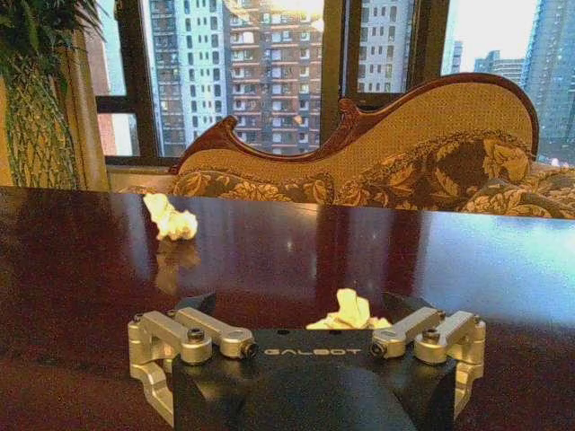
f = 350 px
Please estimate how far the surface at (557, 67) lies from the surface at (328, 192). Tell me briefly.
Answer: The surface at (557, 67) and the surface at (328, 192) are 1.359 metres apart.
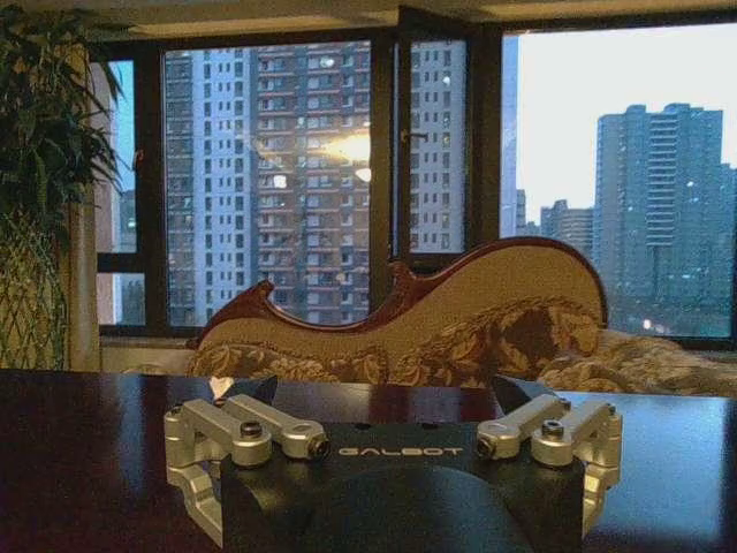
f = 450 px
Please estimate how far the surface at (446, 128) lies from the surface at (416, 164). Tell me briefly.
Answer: The surface at (446, 128) and the surface at (416, 164) are 0.221 metres apart.
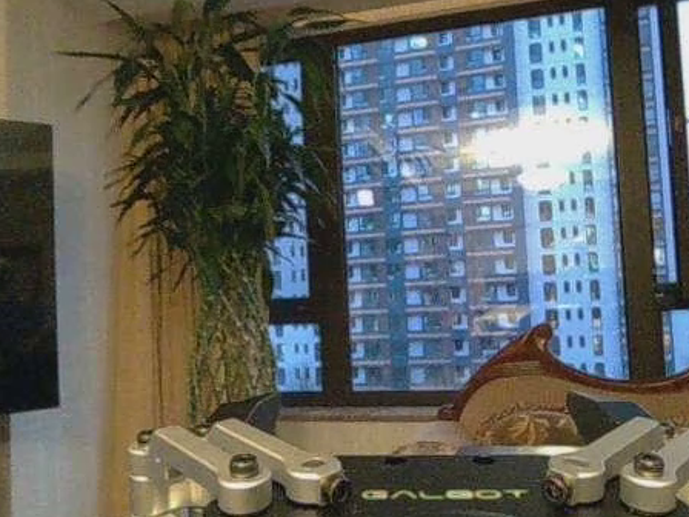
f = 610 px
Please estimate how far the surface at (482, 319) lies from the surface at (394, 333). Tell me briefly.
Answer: The surface at (482, 319) and the surface at (394, 333) are 0.353 metres apart.
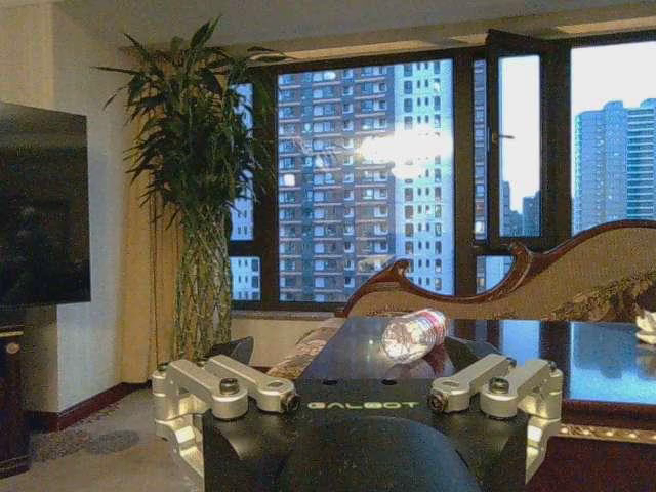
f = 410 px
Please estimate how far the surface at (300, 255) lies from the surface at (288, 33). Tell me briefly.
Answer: The surface at (300, 255) and the surface at (288, 33) are 1.242 metres apart.
